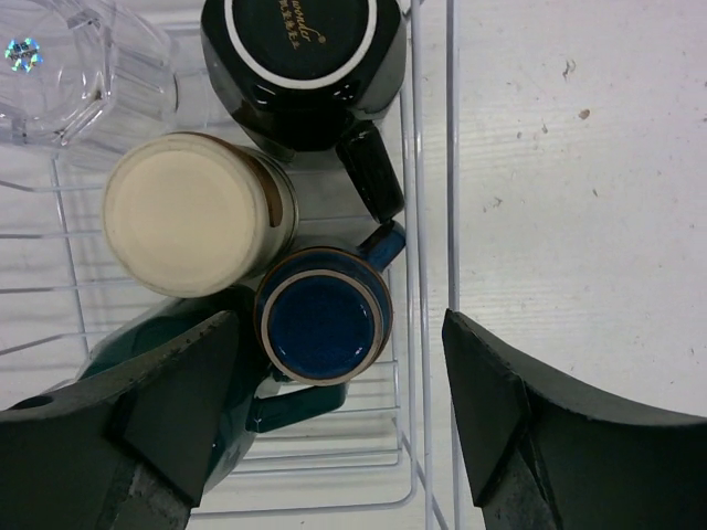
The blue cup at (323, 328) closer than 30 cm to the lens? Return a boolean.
true
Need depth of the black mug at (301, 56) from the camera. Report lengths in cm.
~13.3 cm
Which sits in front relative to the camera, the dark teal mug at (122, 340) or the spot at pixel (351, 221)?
the dark teal mug at (122, 340)
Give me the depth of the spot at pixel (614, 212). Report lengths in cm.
~26.4 cm
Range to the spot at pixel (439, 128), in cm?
~25.4 cm
